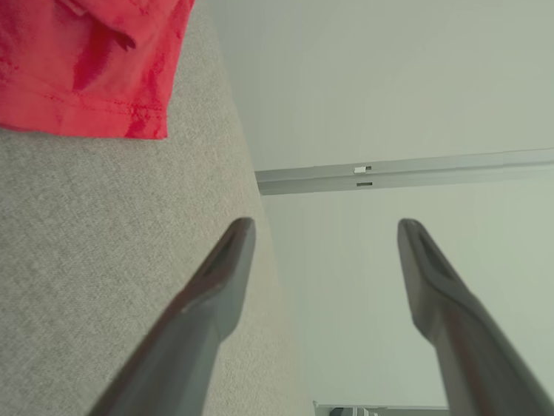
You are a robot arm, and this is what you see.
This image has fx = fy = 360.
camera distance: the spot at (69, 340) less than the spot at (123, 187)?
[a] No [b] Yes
[b] Yes
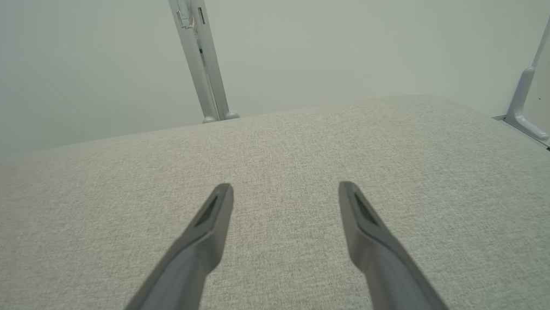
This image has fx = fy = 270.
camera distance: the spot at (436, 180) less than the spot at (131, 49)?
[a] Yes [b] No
[a] Yes
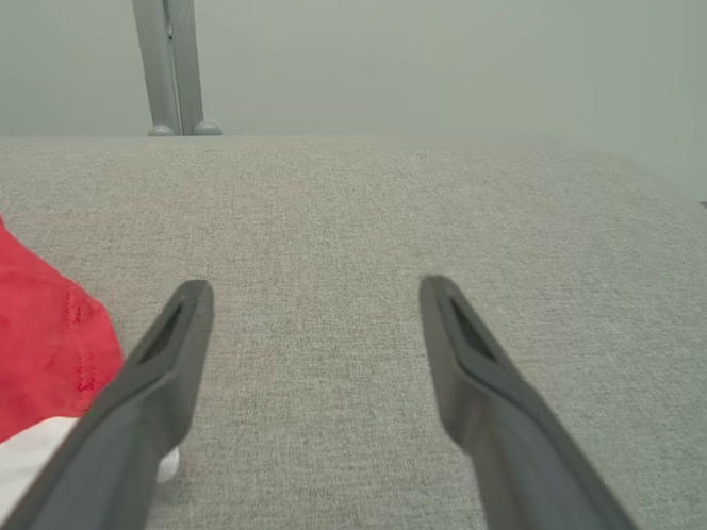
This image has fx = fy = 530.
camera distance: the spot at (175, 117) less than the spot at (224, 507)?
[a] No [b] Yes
[a] No
